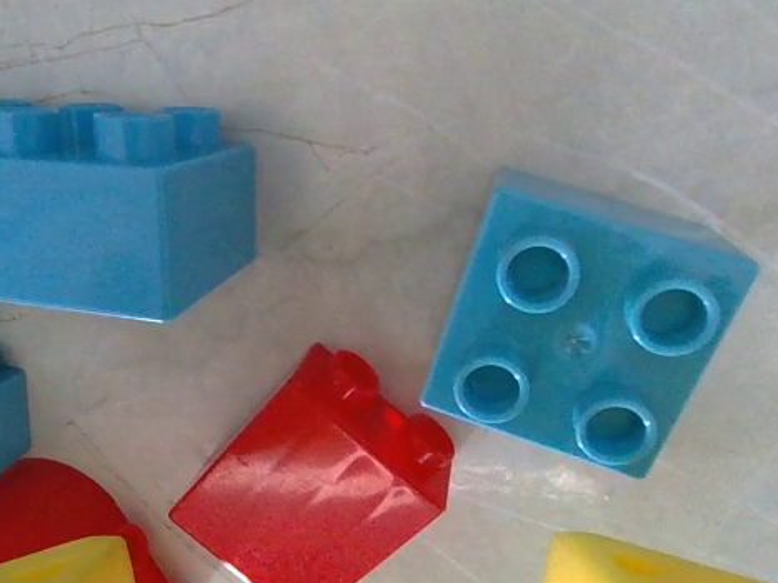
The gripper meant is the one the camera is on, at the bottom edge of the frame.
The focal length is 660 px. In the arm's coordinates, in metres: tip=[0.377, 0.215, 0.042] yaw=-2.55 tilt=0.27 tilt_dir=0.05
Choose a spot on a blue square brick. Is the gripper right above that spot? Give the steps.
Blue square brick: pixel (593, 307)
Spot straight below the gripper: (353, 516)
Error right in the image ≈ 0.031 m
Error up in the image ≈ 0.039 m
Image right, in the arm's axes = (cos(yaw), sin(yaw)) = (cos(-2.55), sin(-2.55)) = (-0.830, -0.558)
Image up, in the arm's axes = (-sin(yaw), cos(yaw)) = (0.558, -0.830)
Move = error right × image right + error up × image up = 0.031 × (-0.830, -0.558) + 0.039 × (0.558, -0.830) = (-0.004, -0.050) m
Target = tip + move = (0.377, 0.215) + (-0.004, -0.050) = (0.373, 0.165) m
Length of the move = √((-0.004)² + (-0.050)²) = 0.050 m
Lined up (within 0.02 m)? 0.050 ≥ 0.02, so no
